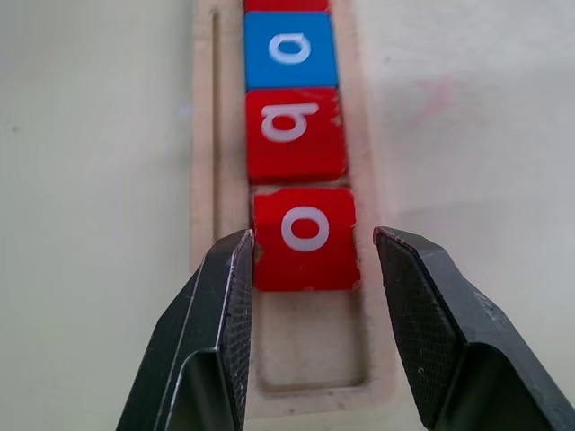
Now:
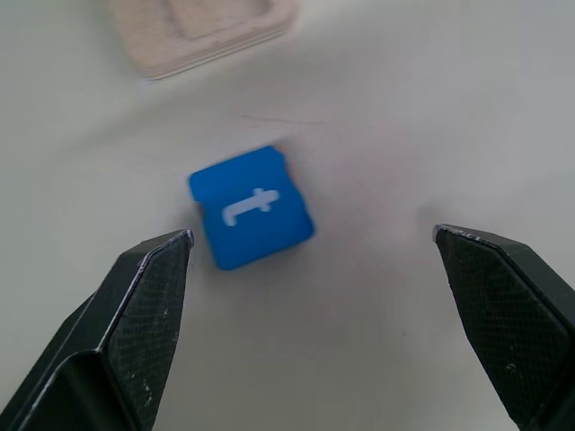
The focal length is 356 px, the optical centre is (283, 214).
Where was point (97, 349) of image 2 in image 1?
on the gripper
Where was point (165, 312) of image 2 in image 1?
on the gripper
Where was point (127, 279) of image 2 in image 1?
on the gripper
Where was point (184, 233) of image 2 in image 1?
on the gripper
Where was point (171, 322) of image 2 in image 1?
on the gripper
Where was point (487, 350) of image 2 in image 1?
on the gripper
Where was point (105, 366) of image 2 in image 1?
on the gripper
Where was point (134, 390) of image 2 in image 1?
on the gripper
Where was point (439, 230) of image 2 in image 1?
on the gripper
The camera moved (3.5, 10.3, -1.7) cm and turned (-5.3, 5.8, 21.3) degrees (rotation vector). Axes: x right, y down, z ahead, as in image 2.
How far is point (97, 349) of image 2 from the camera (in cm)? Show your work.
In image 1: it moves with the camera, so can't triangulate
Estimated depth ≈ 5.5 cm
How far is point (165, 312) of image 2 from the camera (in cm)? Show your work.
In image 1: it moves with the camera, so can't triangulate
Estimated depth ≈ 7.8 cm
